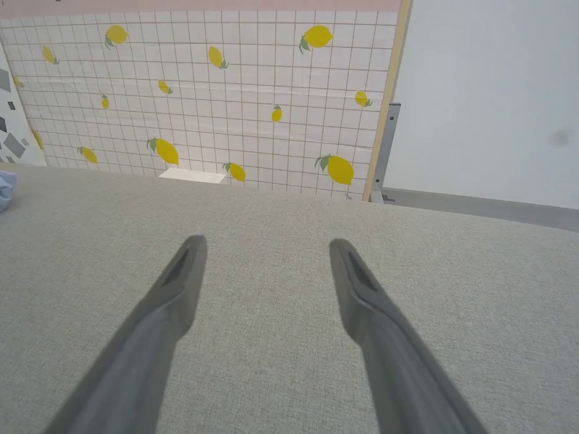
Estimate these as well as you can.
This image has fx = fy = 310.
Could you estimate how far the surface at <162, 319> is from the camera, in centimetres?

Looks like 7.4 centimetres.

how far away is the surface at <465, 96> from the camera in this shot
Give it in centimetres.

Approximately 99.1 centimetres.

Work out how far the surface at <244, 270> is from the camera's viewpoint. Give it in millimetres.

328 millimetres, roughly.

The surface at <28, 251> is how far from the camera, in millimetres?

Somewhere near 328 millimetres.

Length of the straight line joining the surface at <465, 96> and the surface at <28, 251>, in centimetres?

~113.5 centimetres

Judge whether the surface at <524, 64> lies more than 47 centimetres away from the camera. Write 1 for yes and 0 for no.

1

